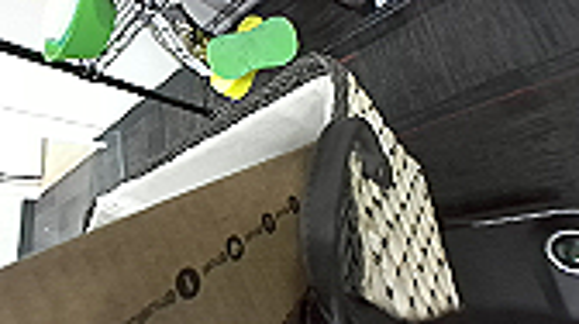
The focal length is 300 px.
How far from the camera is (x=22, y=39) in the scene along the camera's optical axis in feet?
3.550

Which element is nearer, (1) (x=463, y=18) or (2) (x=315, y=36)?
(1) (x=463, y=18)

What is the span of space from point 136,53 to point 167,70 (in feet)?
0.508

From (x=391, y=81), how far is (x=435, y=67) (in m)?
0.116

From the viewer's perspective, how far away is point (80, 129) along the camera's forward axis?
66.43 inches

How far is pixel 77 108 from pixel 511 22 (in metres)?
1.772

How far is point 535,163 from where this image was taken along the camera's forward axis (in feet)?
2.057

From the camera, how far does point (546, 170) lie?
61.6 cm

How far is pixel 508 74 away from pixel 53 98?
1755 mm

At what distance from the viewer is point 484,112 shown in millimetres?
695

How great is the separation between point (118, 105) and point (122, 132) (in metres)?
0.323

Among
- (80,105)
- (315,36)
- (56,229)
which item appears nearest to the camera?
(315,36)

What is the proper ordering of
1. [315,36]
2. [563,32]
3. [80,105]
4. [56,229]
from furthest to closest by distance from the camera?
[56,229], [80,105], [315,36], [563,32]

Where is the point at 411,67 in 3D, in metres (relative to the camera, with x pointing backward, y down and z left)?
(-0.814, -0.265, -0.354)

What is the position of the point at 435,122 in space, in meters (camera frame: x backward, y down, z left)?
(-0.759, -0.107, -0.391)

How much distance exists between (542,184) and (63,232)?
2726 millimetres

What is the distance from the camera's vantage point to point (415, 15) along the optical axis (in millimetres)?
824

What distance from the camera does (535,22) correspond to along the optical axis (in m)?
0.653

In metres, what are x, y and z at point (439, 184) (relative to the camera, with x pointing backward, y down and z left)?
(-0.738, 0.048, -0.389)

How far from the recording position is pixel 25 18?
3.343 ft

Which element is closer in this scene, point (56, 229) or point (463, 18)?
point (463, 18)

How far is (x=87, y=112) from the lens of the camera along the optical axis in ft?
5.117

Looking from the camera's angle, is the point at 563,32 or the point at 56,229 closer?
the point at 563,32
